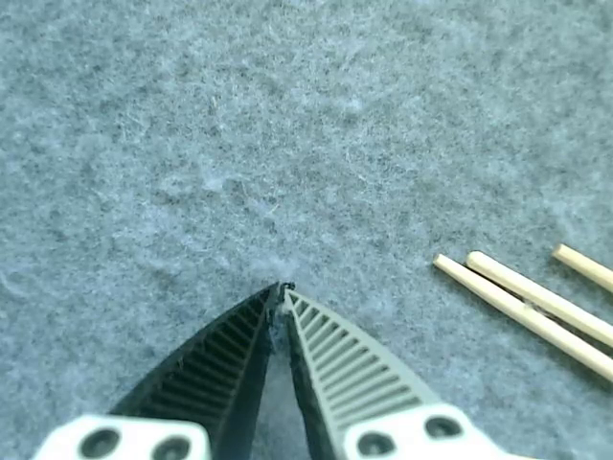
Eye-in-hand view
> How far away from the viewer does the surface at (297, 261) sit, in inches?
around 5.3 in
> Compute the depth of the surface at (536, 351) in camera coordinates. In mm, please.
around 135 mm
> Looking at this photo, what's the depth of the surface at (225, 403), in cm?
around 8.0 cm
